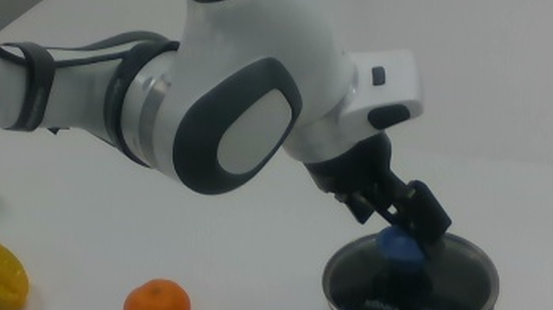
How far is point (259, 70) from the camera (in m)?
0.69
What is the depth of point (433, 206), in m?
0.82
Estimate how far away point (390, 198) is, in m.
0.83
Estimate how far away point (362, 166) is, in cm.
80.5
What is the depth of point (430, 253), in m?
0.88
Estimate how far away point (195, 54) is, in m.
0.69
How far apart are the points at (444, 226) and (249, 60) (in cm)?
26.0
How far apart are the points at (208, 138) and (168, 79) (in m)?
0.06
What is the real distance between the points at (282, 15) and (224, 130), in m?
0.10
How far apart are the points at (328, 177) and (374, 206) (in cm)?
6.1
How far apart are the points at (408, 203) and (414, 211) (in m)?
0.009
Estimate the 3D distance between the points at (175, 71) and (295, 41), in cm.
9.1
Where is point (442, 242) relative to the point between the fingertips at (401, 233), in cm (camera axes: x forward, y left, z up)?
-5.1, -2.7, -0.6
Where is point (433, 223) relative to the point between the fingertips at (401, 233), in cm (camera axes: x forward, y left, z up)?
-8.1, -1.2, 1.3
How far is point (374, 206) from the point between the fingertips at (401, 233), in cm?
8.8
